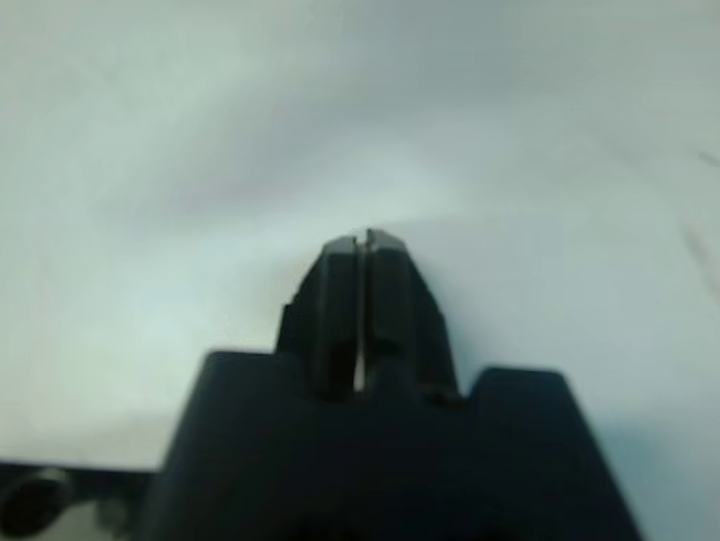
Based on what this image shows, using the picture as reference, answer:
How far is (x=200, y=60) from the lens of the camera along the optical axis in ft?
0.467

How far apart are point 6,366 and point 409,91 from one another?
0.460ft

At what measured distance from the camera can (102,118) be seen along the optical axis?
0.446ft

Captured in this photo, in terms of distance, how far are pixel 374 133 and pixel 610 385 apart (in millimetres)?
95

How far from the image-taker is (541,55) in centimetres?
13.7

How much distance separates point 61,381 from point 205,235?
0.053 meters

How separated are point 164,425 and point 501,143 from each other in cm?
12.2

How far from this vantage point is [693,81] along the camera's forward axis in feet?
0.433

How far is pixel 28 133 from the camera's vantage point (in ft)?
0.445

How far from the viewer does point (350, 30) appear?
0.144m

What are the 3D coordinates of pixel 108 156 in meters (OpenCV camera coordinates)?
(-0.079, -0.036, 0.131)

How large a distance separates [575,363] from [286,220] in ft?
0.281

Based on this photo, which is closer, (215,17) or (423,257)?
(423,257)

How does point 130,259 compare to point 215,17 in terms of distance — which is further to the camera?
point 215,17

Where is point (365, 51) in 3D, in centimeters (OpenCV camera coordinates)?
(0.2, -7.2, 14.0)

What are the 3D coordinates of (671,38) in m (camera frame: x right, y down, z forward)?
(0.102, -0.076, 0.138)

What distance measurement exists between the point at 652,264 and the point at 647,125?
4.5cm

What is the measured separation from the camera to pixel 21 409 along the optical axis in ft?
0.347

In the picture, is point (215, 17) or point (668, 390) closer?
point (668, 390)

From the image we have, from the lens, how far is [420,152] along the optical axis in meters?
0.127

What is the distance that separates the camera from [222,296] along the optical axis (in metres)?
0.114
